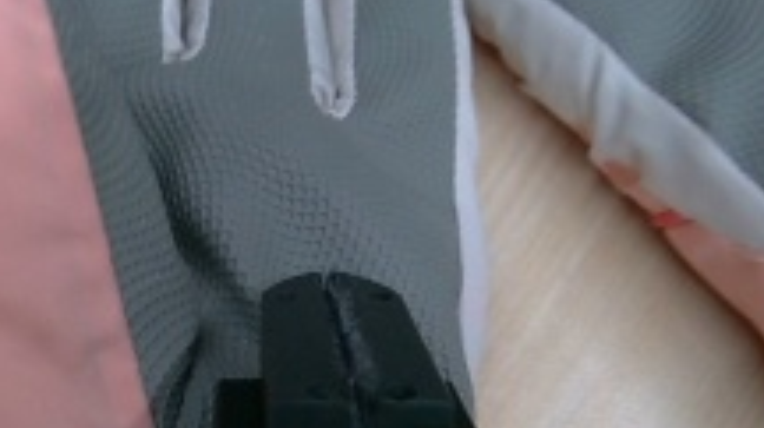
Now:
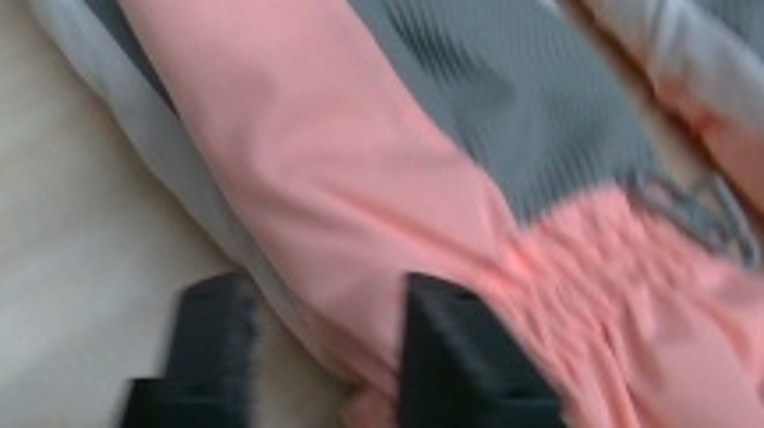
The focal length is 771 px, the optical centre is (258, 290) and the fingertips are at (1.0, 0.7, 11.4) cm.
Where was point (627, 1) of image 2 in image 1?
[557, 73]
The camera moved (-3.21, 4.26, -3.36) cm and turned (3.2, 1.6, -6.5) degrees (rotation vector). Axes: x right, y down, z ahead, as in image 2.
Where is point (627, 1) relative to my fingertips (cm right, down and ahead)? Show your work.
In image 1: (557, 73)
Lens distortion: small
With the camera's turn undone = (557, 73) rotated by (-3.2, -1.6, 6.5) degrees = (549, 154)
Shift in y = 154 − 1 = 153 px
Pixels from centre = 154 − 290 = -136 px
Depth = (focal length × move down − pixels from centre × move ahead) ÷ shift = (771 × 4.26 − (-136) × (-3.36)) ÷ 153 = (3284.46 − 456.96) ÷ 153 = 2827.5 ÷ 153 = 18.5 cm
Right of the camera = (x − centre x) × depth ÷ focal length = (627 − 258) × 18.5 ÷ 771 = 8.9 cm
Down from the camera = (y − centre y) × depth ÷ focal length = (1 − 290) × 18.5 ÷ 771 = -6.9 cm
Offset = (right, down, depth) − fingertips = (8.9, -6.9, 18.5) − (1.0, 0.7, 11.4) = (7.9, -7.6, 7.1) cm
If I closed now, would that point be between the fingertips? no
